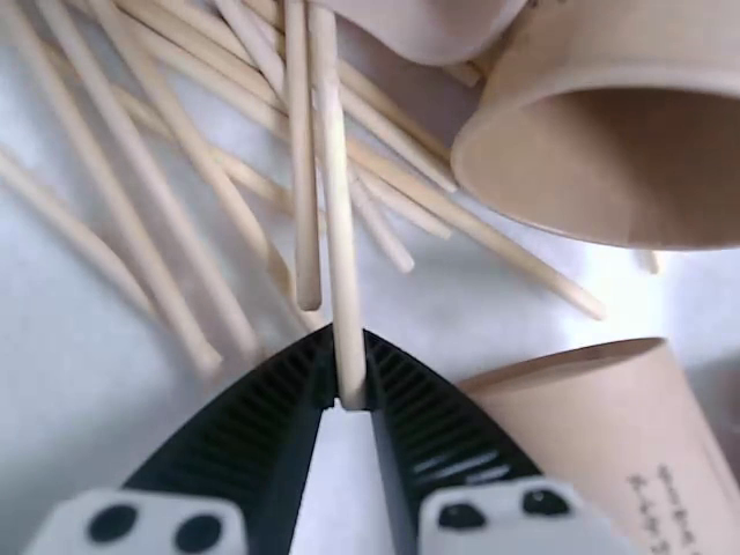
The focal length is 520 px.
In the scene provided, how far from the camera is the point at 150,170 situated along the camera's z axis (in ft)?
0.433

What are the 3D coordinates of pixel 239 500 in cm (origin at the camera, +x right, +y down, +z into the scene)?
(-2.2, 3.4, 8.1)

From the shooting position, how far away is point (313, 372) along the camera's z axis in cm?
11.4

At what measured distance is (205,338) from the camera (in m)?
0.134

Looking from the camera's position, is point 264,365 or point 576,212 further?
point 576,212

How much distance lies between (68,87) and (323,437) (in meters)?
0.113

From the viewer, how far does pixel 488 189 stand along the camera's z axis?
146 millimetres

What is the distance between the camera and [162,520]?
7.2 cm

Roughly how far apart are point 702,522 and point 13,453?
150 millimetres

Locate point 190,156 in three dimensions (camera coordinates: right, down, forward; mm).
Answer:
(-49, -31, 135)

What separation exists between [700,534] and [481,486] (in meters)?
0.045

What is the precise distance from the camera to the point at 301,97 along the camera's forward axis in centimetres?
13.5

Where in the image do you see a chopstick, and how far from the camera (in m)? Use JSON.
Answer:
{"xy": [333, 208], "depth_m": 0.119}

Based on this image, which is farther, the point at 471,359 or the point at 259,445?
the point at 471,359

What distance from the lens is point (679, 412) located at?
101 millimetres

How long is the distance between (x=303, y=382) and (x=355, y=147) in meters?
0.068

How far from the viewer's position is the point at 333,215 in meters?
0.119

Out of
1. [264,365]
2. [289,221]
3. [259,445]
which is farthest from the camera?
[289,221]
